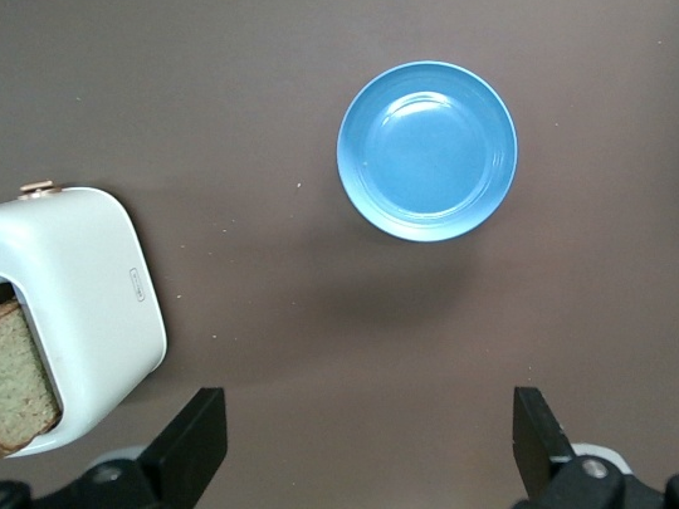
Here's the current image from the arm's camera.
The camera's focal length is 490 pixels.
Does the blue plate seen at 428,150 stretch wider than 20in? No
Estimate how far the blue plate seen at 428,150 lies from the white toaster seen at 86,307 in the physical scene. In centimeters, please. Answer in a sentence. From the white toaster seen at 86,307 to the blue plate seen at 428,150 it is 37.4cm.
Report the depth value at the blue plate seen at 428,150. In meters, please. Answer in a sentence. The distance between the lens and the blue plate seen at 428,150 is 0.554m.
